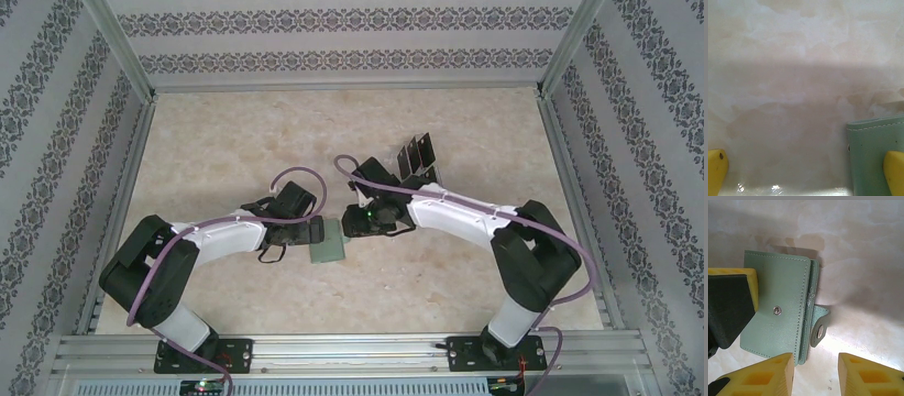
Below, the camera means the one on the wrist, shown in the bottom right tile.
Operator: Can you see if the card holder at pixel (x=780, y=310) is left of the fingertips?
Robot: yes
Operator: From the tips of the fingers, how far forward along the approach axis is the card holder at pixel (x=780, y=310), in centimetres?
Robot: approx. 6.2 centimetres
